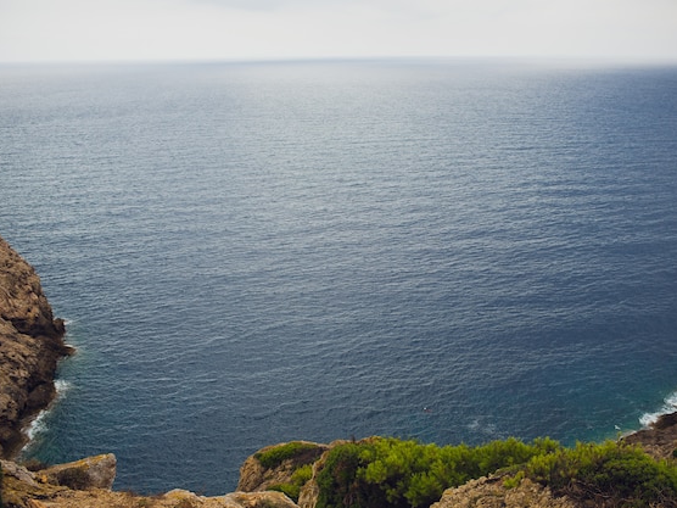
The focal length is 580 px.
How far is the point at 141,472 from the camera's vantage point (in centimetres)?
6651

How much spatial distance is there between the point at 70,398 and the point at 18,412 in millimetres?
6057

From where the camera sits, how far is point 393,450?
39.8 meters

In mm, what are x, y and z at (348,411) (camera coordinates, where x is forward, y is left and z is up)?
(74605, -1350, -20122)

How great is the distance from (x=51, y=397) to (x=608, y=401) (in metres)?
73.4

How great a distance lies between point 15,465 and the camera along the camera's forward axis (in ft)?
105

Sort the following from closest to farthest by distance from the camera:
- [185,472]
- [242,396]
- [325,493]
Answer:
[325,493], [185,472], [242,396]

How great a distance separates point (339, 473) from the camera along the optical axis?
39348mm

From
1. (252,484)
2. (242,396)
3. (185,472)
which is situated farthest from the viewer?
(242,396)

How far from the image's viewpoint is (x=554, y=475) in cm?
3011

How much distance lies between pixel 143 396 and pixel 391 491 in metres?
50.4

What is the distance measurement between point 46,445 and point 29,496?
46833 millimetres

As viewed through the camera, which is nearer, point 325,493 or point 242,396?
point 325,493

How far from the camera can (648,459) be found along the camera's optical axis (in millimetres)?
30340

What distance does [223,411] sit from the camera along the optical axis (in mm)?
75451

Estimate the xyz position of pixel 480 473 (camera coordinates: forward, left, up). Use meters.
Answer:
(39.04, -9.56, -14.77)

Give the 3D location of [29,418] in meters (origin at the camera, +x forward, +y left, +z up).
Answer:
(74.75, 38.97, -20.81)

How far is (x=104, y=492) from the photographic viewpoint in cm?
3309

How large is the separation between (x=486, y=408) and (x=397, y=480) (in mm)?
39342

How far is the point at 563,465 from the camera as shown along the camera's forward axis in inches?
1196

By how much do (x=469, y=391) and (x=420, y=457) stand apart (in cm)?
3936

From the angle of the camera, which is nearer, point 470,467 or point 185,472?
point 470,467

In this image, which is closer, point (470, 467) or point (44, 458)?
point (470, 467)
